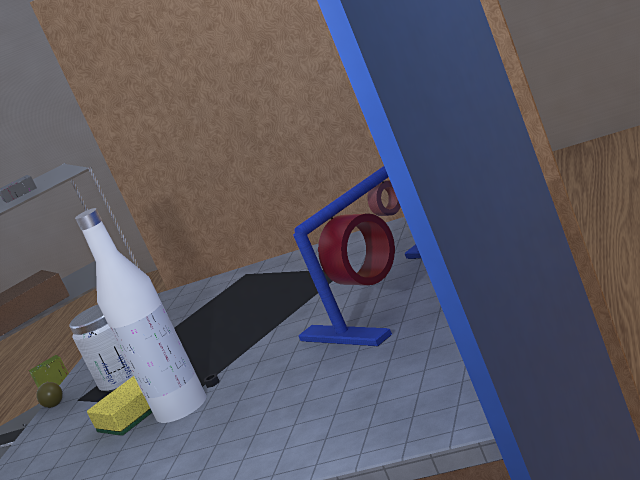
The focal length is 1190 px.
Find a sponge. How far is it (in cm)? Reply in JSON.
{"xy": [120, 409], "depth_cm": 162.9}
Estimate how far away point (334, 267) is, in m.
1.592
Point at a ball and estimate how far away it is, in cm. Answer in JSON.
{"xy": [49, 394], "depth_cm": 182.2}
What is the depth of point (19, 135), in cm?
553.8
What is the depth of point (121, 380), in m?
1.788
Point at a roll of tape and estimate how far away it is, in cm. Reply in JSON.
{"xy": [375, 249], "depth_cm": 164.8}
